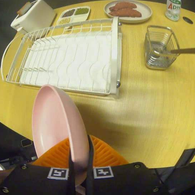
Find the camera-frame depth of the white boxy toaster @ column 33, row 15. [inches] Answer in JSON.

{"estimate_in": 12.2}

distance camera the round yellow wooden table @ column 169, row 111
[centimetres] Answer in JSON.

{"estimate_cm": 27.0}

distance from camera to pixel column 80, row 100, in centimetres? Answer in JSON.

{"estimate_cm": 35.1}

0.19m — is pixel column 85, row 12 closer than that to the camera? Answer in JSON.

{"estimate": false}

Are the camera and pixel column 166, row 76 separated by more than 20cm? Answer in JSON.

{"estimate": true}

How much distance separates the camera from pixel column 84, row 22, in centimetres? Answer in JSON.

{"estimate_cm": 31.2}

